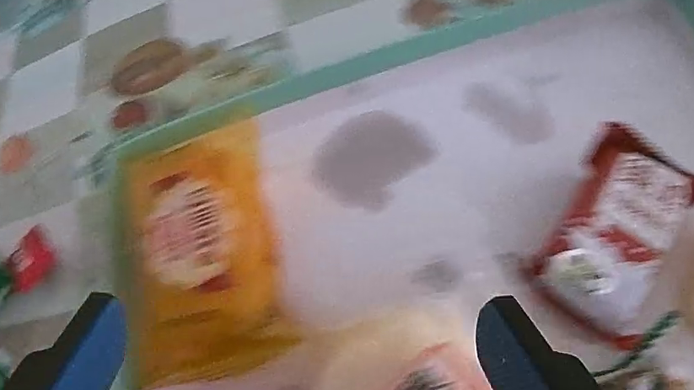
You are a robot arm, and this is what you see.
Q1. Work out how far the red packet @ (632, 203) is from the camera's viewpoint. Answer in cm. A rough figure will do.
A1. Approximately 16 cm

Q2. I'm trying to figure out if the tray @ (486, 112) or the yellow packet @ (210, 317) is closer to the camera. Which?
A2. The yellow packet

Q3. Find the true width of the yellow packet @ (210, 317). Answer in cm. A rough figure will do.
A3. Approximately 5 cm

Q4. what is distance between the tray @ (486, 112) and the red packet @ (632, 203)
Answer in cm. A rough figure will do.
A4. Approximately 8 cm

